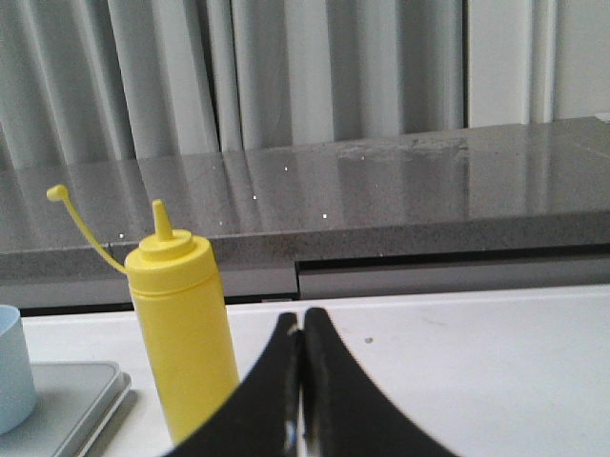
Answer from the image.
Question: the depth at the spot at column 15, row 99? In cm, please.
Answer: 119.0 cm

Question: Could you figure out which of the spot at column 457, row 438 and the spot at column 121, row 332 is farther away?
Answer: the spot at column 121, row 332

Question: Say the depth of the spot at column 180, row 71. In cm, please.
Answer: 111.6 cm

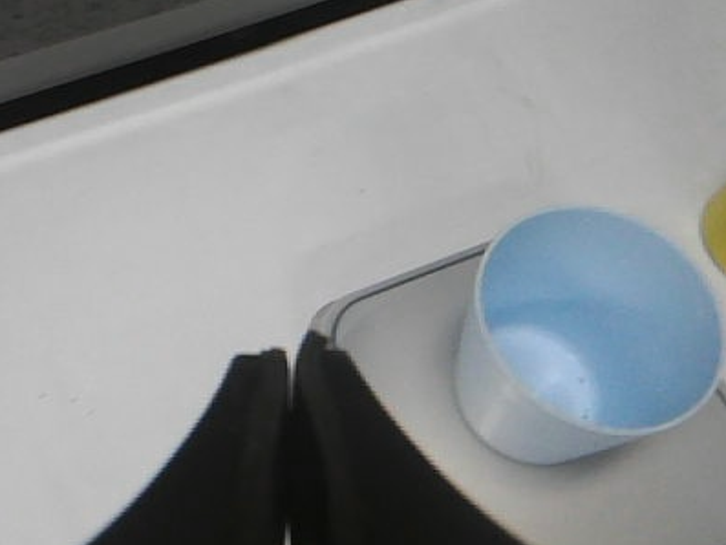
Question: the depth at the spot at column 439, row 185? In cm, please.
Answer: 43.7 cm

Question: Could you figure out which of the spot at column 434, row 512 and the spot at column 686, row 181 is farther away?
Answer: the spot at column 686, row 181

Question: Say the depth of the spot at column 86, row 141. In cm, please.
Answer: 42.5 cm

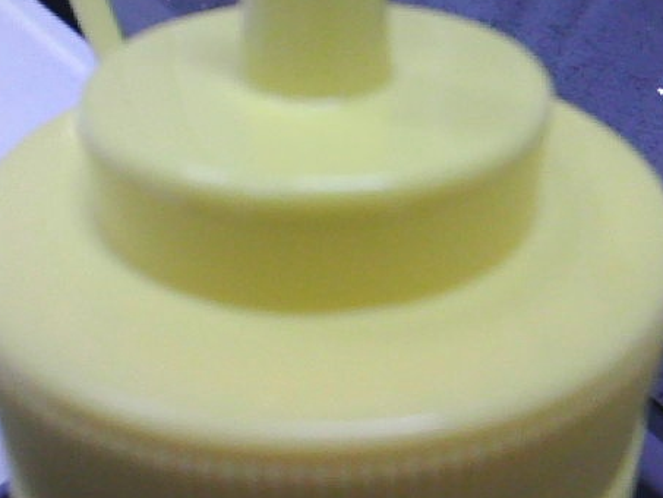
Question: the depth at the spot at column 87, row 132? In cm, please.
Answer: 6.1 cm

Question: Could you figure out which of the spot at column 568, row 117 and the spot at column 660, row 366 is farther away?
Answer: the spot at column 660, row 366

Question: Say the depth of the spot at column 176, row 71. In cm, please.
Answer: 6.7 cm

